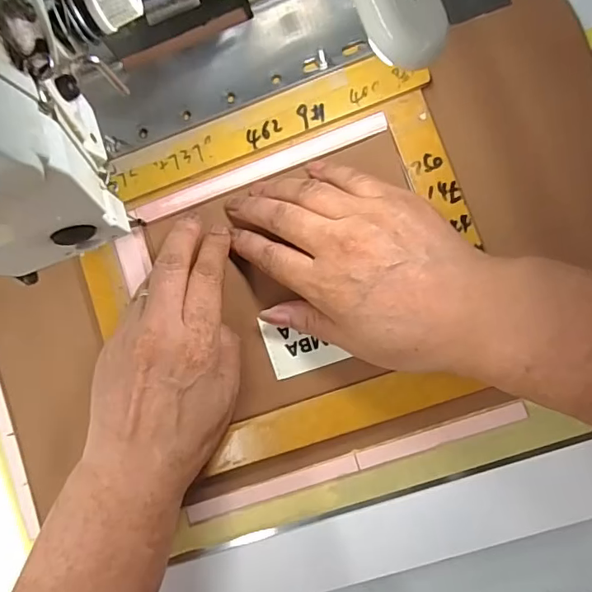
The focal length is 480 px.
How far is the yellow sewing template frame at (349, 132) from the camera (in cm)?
29.6
